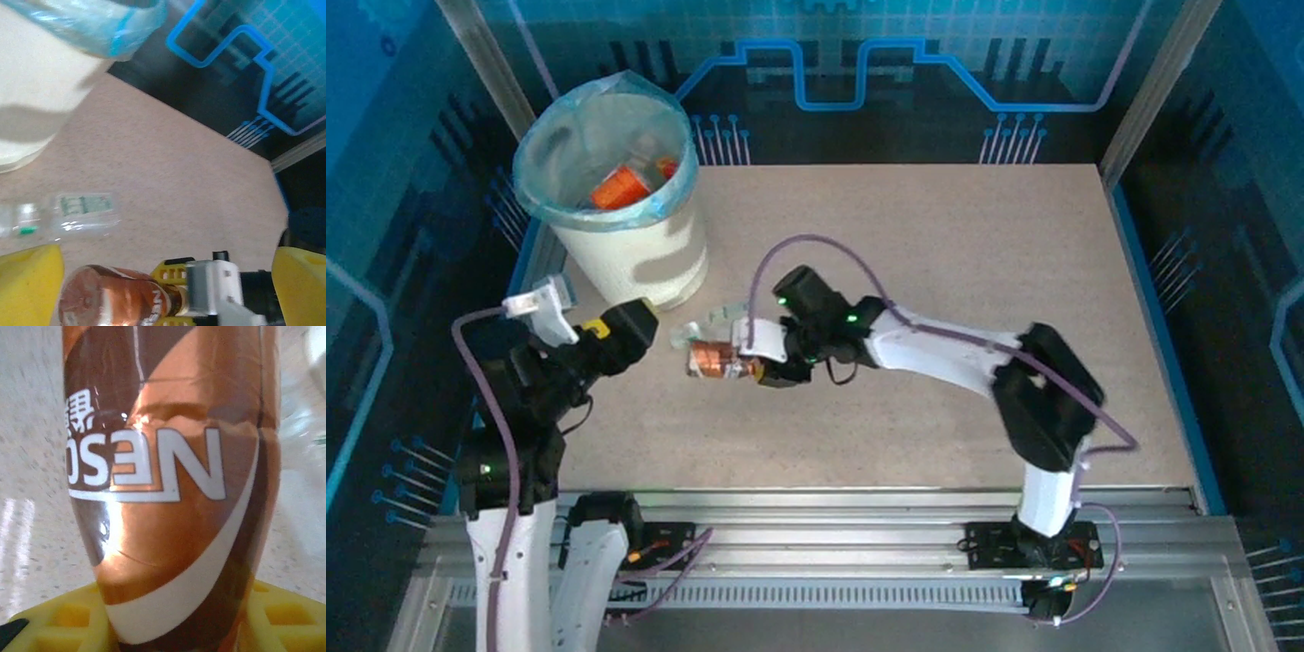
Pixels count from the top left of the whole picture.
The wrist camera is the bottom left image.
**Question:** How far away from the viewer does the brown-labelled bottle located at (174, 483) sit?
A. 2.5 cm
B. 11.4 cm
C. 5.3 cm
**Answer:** C.

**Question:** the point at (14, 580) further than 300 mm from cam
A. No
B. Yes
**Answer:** A.

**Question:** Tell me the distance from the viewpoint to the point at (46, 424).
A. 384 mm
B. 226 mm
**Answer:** B.

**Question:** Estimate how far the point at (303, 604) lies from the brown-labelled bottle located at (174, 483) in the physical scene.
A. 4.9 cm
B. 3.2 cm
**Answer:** A.

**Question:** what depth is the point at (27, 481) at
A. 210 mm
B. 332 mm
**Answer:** A.

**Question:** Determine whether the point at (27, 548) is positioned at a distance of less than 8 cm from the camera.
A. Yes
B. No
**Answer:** B.

